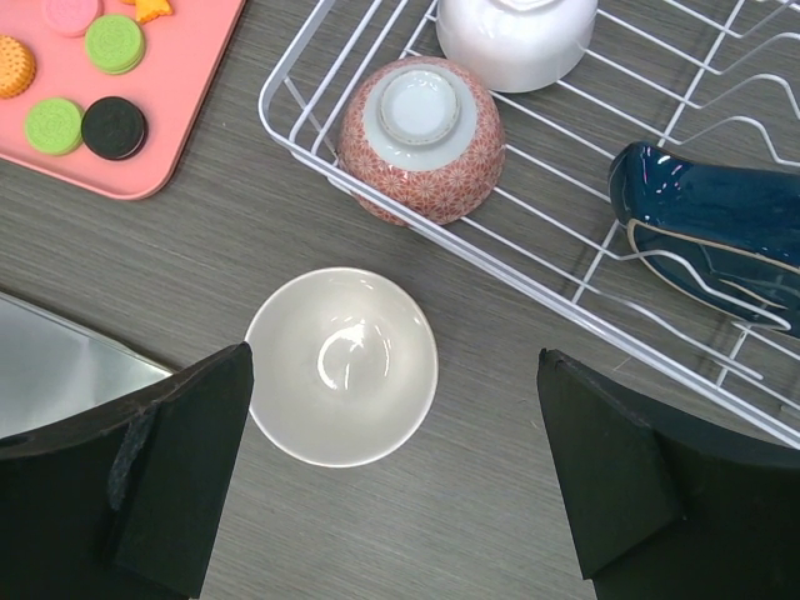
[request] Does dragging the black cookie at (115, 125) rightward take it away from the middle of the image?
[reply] no
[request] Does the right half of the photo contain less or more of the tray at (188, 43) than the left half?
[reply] less
